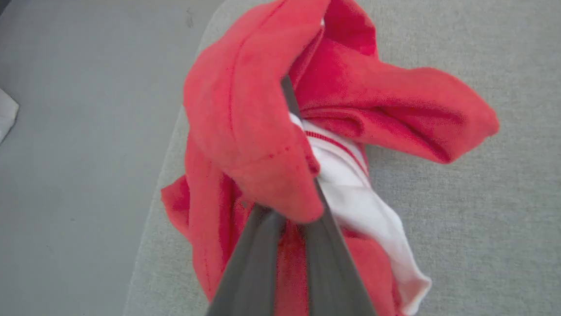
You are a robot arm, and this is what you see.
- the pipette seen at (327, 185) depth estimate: no pipette in view
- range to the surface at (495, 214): 13.1 centimeters
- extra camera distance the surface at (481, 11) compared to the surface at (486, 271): 4.7 centimeters
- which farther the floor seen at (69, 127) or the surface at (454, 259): the floor seen at (69, 127)
